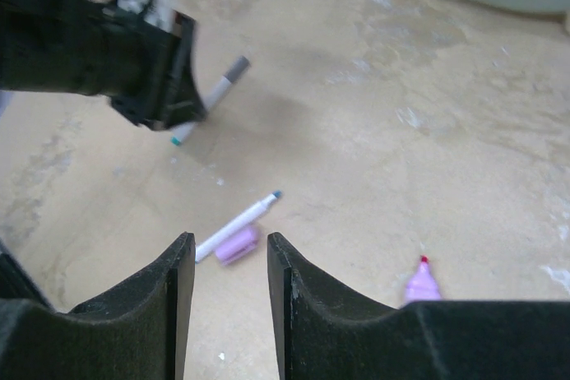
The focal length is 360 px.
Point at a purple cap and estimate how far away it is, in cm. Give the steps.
Pixel: (241, 243)
Edges: (218, 258), (258, 232)
Apparent span = √((258 - 218)² + (258 - 232)²) = 48 px
True span ≈ 4.2 cm
Distance = focal length · true span / apparent span = 360 · 4.2 / 48 = 31.5 cm
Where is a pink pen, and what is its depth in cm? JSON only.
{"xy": [423, 288], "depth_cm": 24.6}
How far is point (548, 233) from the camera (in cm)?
23.2
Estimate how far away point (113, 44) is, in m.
0.26
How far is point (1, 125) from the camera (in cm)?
60.9
